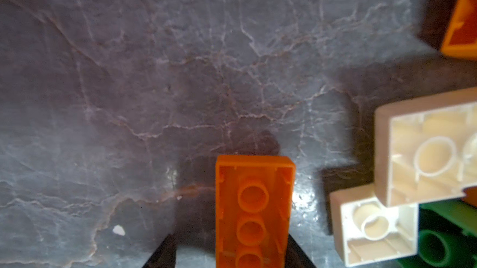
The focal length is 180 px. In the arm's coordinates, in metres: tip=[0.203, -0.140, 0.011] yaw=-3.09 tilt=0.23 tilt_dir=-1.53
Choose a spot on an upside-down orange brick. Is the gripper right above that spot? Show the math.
Upside-down orange brick: pixel (252, 224)
Going straight down, the gripper lands at: (228, 243)
Error right in the picture ≈ 0.011 m
Error up in the picture ≈ 0.017 m
Picture right, in the arm's axes = (cos(yaw), sin(yaw)) = (cos(-3.09), sin(-3.09)) = (-0.999, -0.052)
Picture up, in the arm's axes = (-sin(yaw), cos(yaw)) = (0.052, -0.999)
Move = error right × picture right + error up × picture up = 0.011 × (-0.999, -0.052) + 0.017 × (0.052, -0.999) = (-0.010, -0.018) m
Goal = tip + move = (0.203, -0.140) + (-0.010, -0.018) = (0.193, -0.158) m
Distance to move = √((-0.010)² + (-0.018)²) = 0.021 m
Lined up (within 0.02 m)? 0.021 ≥ 0.02, so no
